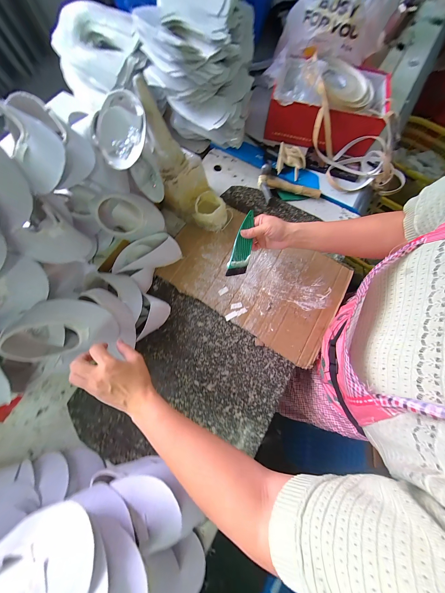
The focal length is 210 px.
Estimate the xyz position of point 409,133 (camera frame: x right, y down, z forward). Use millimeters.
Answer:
(1150, -996, 1261)

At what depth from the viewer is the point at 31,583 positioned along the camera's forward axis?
0.225 metres

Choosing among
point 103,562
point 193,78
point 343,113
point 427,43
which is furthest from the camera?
point 427,43

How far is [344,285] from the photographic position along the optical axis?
1.658 ft

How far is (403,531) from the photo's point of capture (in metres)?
0.130

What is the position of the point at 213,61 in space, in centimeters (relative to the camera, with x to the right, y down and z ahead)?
(-2.0, -54.1, 47.8)

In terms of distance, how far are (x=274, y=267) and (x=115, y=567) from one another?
543mm

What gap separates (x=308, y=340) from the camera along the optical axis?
47.1cm

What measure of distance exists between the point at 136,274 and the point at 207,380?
28.3 cm

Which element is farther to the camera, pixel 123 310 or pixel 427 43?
pixel 427 43

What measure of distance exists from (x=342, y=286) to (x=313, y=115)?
517 mm

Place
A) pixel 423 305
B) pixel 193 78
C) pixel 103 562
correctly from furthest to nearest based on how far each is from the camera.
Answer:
pixel 193 78 > pixel 103 562 > pixel 423 305

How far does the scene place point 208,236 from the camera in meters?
0.540

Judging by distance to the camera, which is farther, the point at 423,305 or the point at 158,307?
the point at 158,307

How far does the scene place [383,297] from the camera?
248 millimetres

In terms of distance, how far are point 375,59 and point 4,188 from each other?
3.356 ft

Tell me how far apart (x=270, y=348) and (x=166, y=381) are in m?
0.239

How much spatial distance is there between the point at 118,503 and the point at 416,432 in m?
0.399

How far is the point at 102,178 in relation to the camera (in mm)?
416

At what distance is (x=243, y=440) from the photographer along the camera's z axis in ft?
1.375

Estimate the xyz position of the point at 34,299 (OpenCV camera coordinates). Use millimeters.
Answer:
(-322, 6, 359)

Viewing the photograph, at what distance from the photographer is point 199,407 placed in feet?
1.427

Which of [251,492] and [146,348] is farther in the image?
[146,348]
